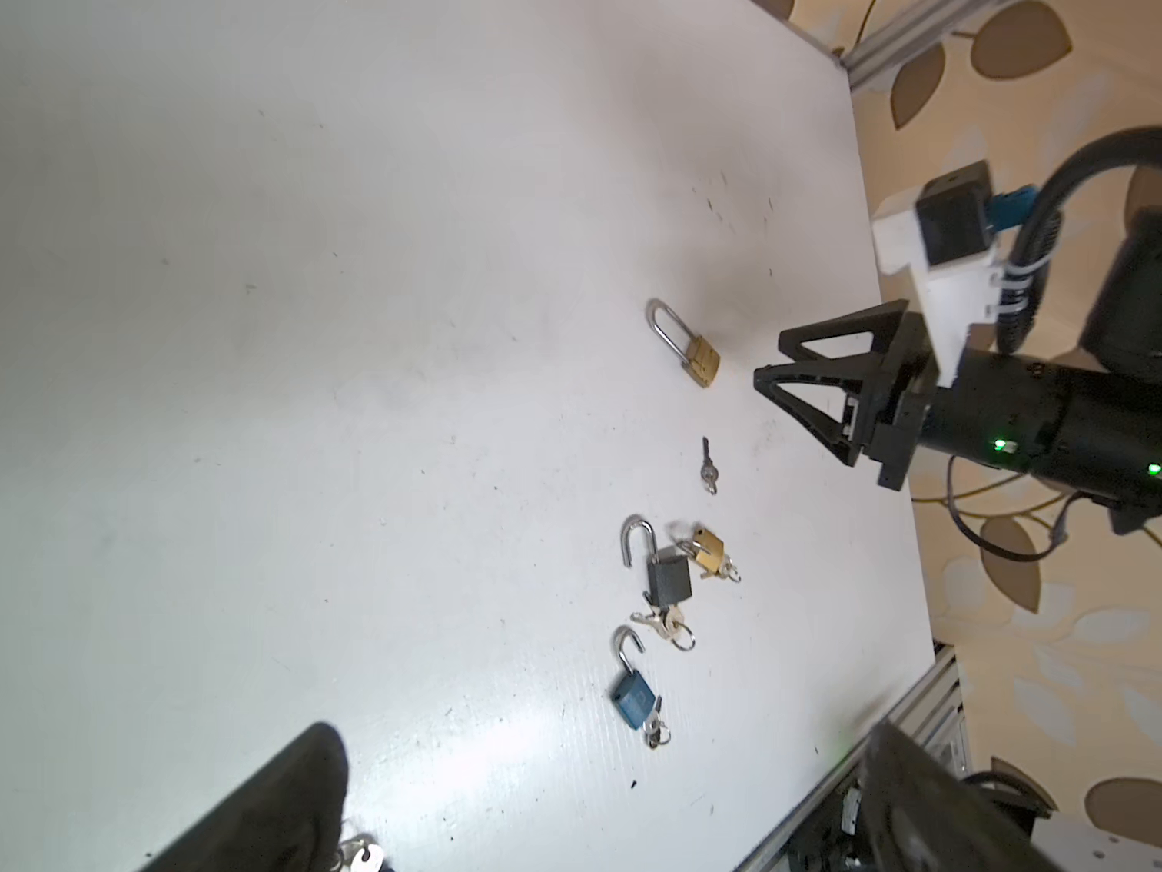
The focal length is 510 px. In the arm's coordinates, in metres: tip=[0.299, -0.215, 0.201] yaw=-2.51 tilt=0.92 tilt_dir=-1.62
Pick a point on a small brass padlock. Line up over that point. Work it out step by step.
Small brass padlock: pixel (709, 550)
Spot straight below the gripper: (340, 645)
Error right in the image ≈ 0.246 m
Error up in the image ≈ 0.045 m
Image right, in the arm's axes = (cos(yaw), sin(yaw)) = (cos(-2.51), sin(-2.51)) = (-0.807, -0.590)
Image up, in the arm's axes = (-sin(yaw), cos(yaw)) = (0.590, -0.807)
Move = error right × image right + error up × image up = 0.246 × (-0.807, -0.590) + 0.045 × (0.590, -0.807) = (-0.172, -0.181) m
Goal = tip + move = (0.299, -0.215) + (-0.172, -0.181) = (0.127, -0.396) m
Distance to move = √((-0.172)² + (-0.181)²) = 0.250 m
Lined up before moving (within 0.02 m)? 0.250 ≥ 0.02, so no
